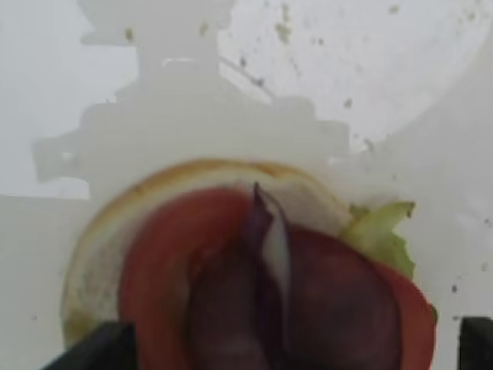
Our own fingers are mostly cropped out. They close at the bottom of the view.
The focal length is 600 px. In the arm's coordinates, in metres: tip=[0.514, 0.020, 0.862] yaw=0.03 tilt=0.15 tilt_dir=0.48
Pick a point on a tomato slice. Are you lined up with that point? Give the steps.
Tomato slice: pixel (192, 226)
Going straight down, the gripper lands at: (288, 325)
Error right in the image: about -0.021 m
Error up in the image: about 0.016 m
Image right, in the arm's axes = (cos(yaw), sin(yaw)) = (cos(0.03), sin(0.03)) = (1.000, 0.030)
Image up, in the arm's axes = (-sin(yaw), cos(yaw)) = (-0.030, 1.000)
Move = error right * image right + error up * image up = -0.021 * (1.000, 0.030) + 0.016 * (-0.030, 1.000) = (-0.021, 0.015) m
Goal = tip + move = (0.514, 0.020) + (-0.021, 0.015) = (0.493, 0.035) m
Length of the move = sqrt((-0.021)^2 + 0.015^2) = 0.026 m
Lined up (within 0.02 m)? 0.026 >= 0.02, so no
